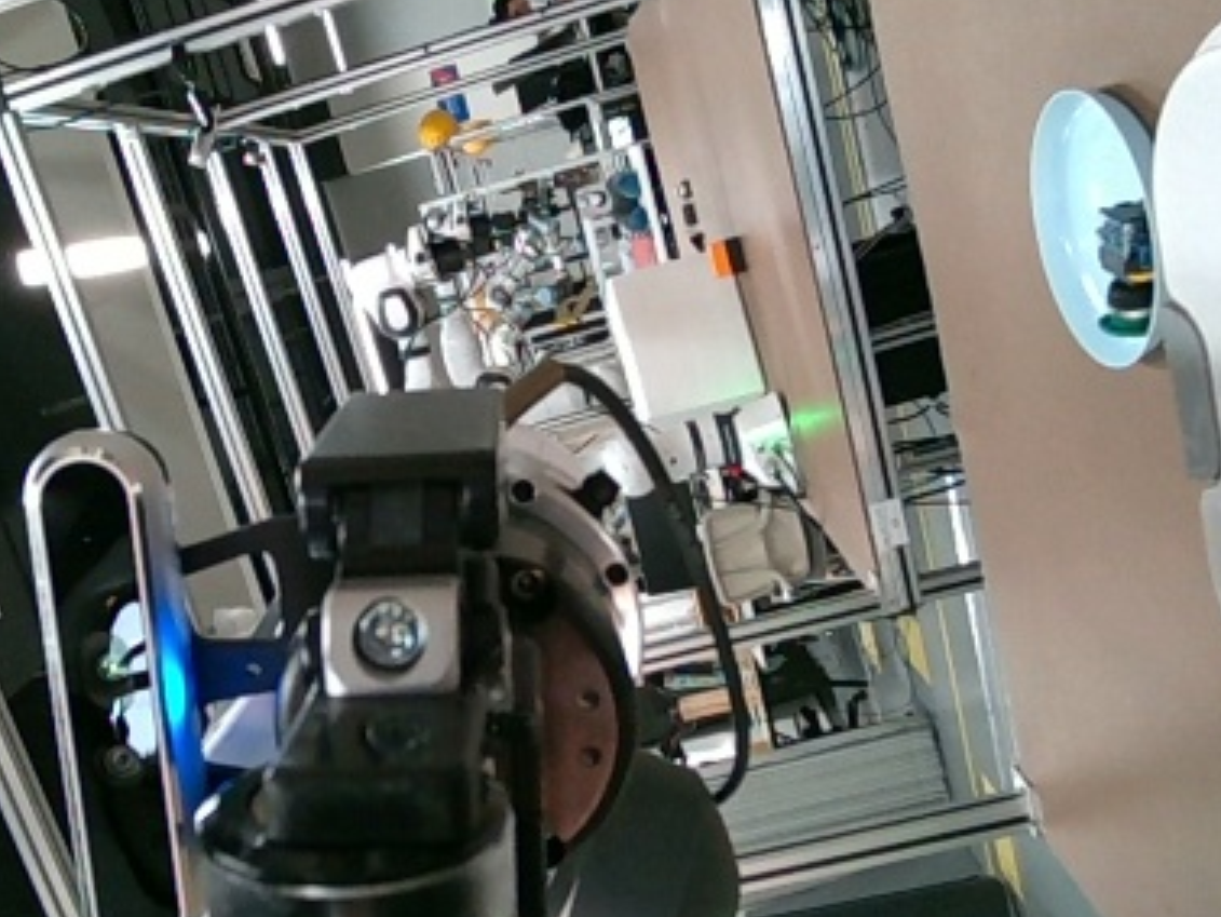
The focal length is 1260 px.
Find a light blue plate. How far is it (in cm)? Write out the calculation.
Position in the image: (1089, 153)
Edges: (1086, 91), (1104, 366)
Span in the image = √((1104 - 1086)² + (366 - 91)²) = 276 px
Physical span ≈ 18.8 cm
Depth = focal length · physical span / span in the image = 1260 · 18.8 / 276 = 85.8 cm
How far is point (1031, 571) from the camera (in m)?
1.21
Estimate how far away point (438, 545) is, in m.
0.24
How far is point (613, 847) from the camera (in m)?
0.44
